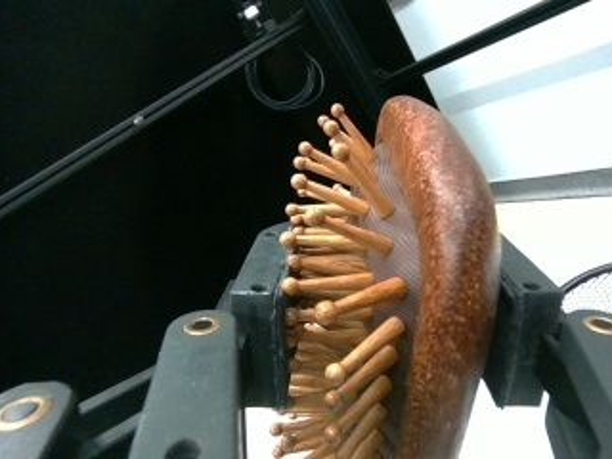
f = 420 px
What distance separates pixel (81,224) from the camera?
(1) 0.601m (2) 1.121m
(2)
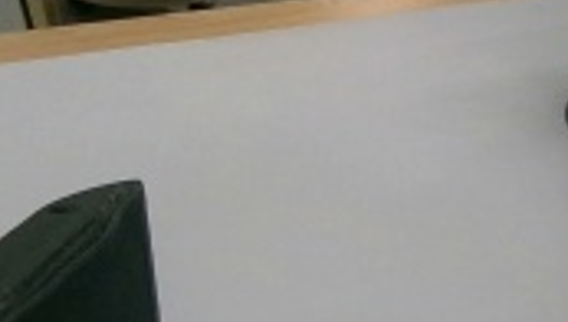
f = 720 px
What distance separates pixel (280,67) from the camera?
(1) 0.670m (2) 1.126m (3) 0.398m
(3)
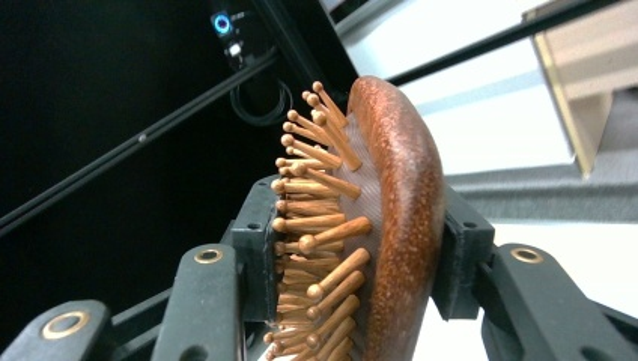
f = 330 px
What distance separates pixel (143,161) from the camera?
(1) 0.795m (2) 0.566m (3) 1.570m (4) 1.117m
(4)
